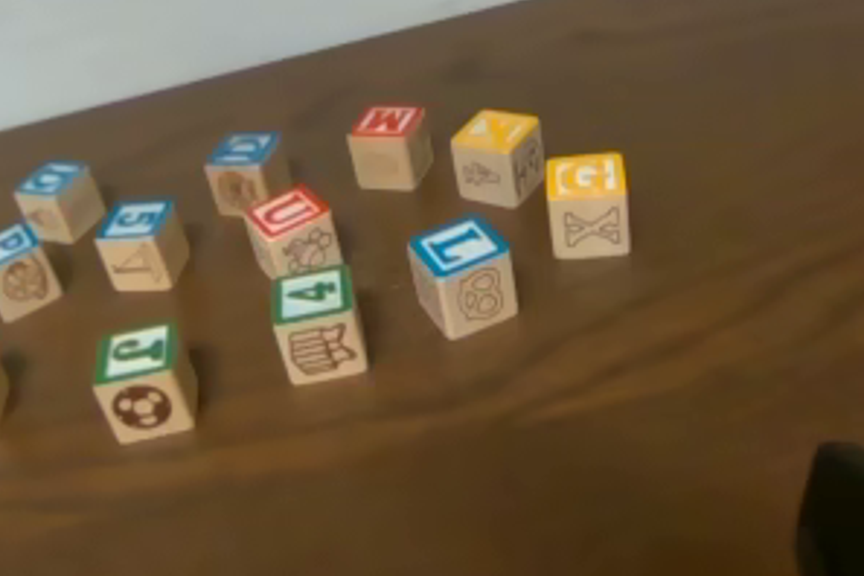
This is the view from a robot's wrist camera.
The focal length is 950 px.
For the cube located at 146,376 versus the block located at 458,254 in the camera frame, the vertical direction is down.
Which way the block located at 458,254 moves to reach the cube located at 146,376, left or right in the image: left.
